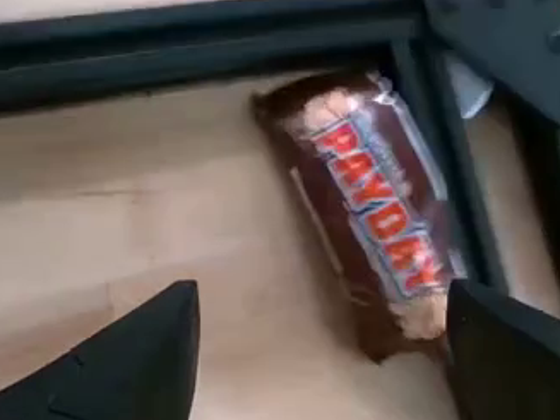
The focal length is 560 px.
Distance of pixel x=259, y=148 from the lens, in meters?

It's about 0.181 m away.

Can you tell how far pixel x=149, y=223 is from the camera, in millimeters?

Approximately 168 mm.

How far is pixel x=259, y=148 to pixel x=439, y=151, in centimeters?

roughly 5.7 cm

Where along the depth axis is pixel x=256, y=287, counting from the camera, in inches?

Roughly 6.9 in from the viewpoint.

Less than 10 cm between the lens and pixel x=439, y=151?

No.

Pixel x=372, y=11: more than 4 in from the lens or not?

Yes.

